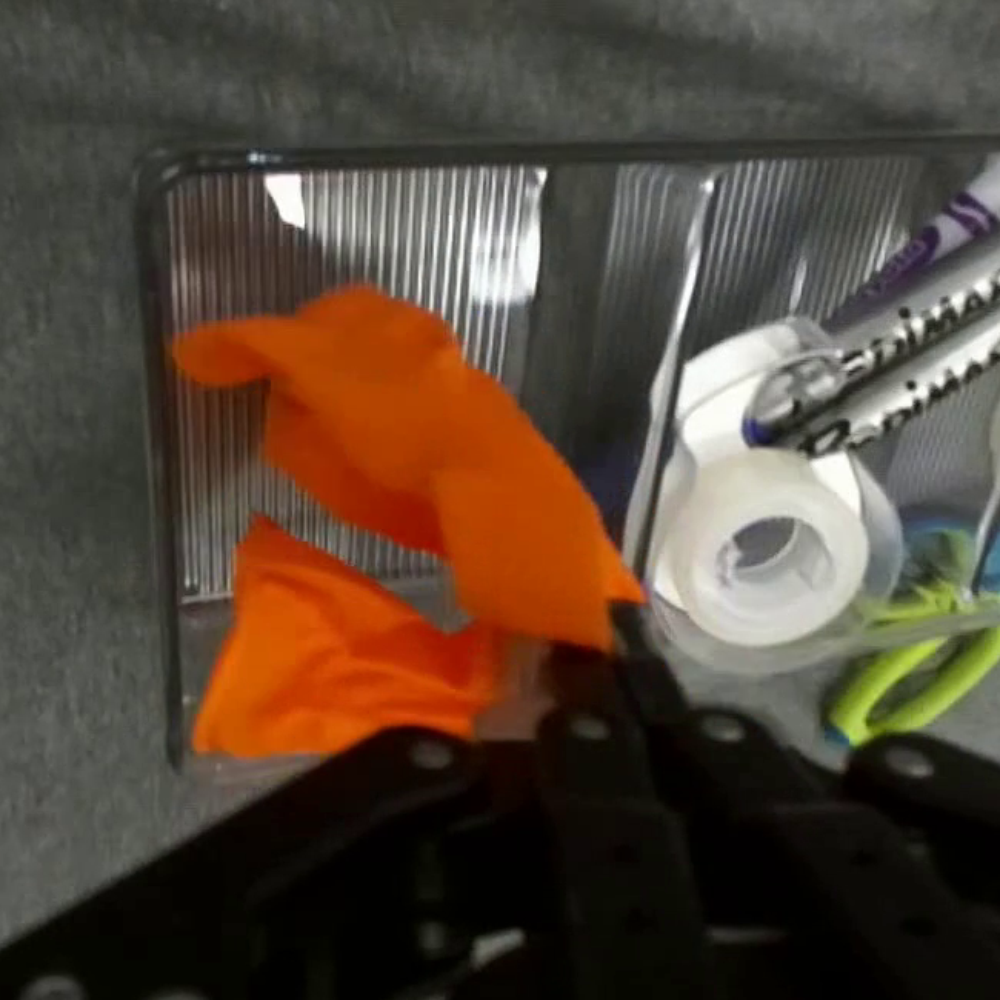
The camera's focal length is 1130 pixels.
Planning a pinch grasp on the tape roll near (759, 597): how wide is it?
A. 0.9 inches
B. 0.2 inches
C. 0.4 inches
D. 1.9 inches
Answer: D
